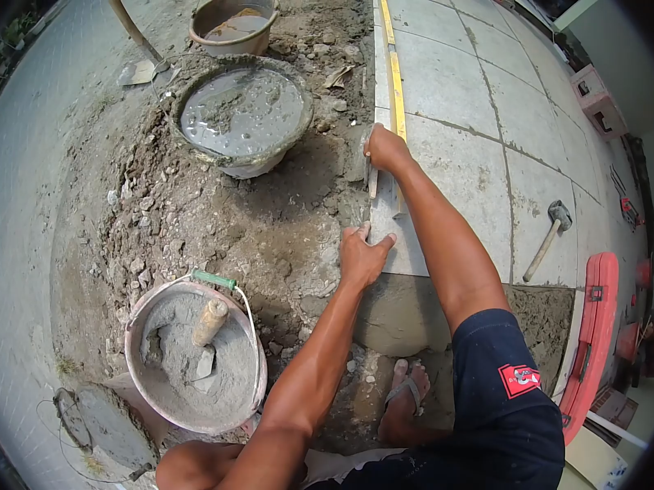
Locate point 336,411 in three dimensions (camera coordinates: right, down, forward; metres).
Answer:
(0.027, 0.438, 0.556)

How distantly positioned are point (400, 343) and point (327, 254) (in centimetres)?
26.7

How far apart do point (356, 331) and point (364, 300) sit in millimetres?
74

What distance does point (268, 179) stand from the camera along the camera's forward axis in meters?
0.606

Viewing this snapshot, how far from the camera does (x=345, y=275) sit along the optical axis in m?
0.406

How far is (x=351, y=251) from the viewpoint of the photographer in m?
0.421

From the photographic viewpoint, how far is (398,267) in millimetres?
516

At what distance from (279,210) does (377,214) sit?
232 millimetres

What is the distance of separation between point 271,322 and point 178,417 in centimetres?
31.3

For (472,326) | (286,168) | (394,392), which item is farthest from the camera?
(286,168)

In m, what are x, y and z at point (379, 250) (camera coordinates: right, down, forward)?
(0.087, 0.009, 0.410)

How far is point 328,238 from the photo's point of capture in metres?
0.598

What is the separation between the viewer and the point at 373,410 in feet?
1.790

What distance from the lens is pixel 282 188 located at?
60.5cm

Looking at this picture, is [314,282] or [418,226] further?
[314,282]

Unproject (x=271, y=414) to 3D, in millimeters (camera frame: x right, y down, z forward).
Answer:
(-72, 225, 272)

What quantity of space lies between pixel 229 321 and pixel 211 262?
23.2cm

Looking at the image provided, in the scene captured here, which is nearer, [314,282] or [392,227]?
[392,227]

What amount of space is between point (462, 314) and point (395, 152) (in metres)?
0.278

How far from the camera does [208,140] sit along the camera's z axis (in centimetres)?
41.9

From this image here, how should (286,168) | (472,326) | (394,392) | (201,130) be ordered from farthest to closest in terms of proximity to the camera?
(286,168)
(394,392)
(201,130)
(472,326)

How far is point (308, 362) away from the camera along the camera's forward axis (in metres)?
0.319

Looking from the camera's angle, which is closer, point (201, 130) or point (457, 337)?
point (457, 337)
